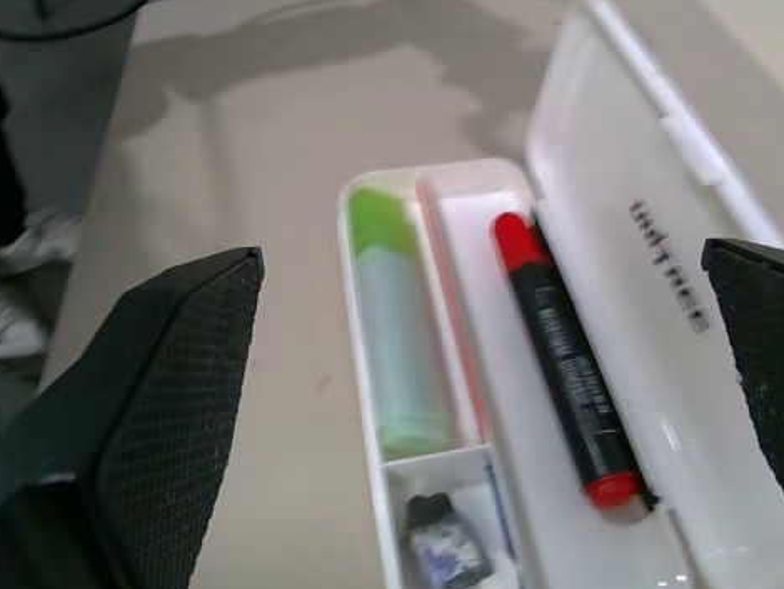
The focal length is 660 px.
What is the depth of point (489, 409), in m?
0.249
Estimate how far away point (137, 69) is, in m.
0.388
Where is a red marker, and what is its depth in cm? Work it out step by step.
Position in the image: (562, 364)
Edges: (543, 377), (593, 356)
Span in the image = sqrt((593 - 543)^2 + (377 - 356)^2) = 54 px
Actual span ≈ 2.0 cm
Depth = focal length * actual span / span in the image = 660 * 2.0 / 54 = 24.4 cm
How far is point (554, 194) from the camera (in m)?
0.301
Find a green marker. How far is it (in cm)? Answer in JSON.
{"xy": [394, 331], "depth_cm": 25.4}
